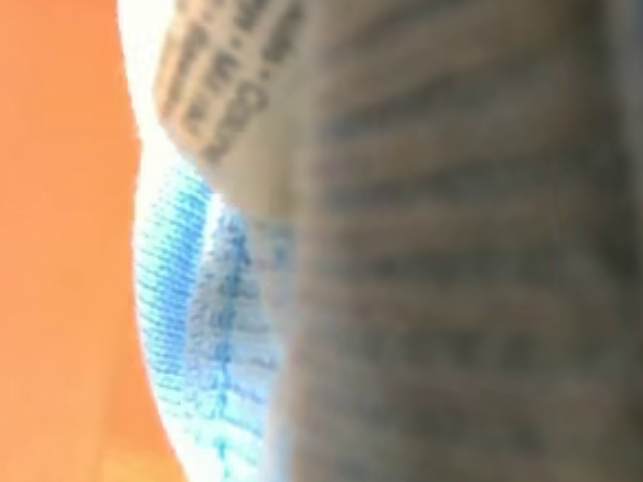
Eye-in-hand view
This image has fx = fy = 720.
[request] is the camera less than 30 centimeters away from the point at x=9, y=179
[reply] no
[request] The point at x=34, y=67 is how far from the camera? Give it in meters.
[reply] 0.498 meters or so.
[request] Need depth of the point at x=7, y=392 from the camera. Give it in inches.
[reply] Around 19.9 inches.
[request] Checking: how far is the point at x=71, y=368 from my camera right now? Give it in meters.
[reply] Estimated at 0.532 meters.
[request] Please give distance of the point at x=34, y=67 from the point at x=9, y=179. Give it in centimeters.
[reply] My estimate is 7.6 centimeters.
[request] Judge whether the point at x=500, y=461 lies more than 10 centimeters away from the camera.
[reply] no
